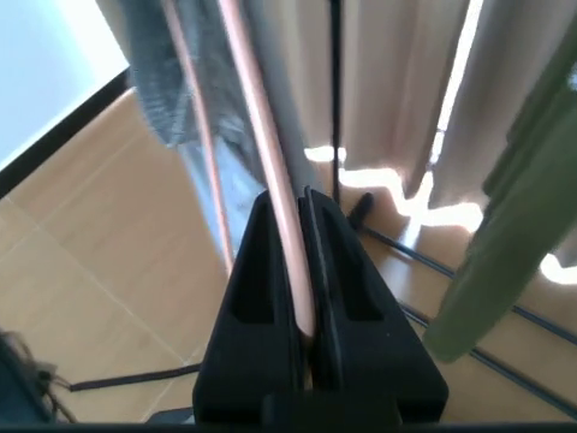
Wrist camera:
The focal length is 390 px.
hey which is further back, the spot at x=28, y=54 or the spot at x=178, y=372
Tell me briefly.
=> Farther: the spot at x=28, y=54
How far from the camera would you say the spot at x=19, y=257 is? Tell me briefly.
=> Depth: 137.2 cm.
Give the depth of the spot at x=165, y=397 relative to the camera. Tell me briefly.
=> Estimated at 106.3 cm.
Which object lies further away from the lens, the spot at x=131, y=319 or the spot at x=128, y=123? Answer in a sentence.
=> The spot at x=128, y=123, it's more distant.
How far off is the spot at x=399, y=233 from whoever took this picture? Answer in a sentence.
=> That's 115.4 cm.
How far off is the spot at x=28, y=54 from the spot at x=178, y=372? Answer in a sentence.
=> That's roughly 131.4 cm.
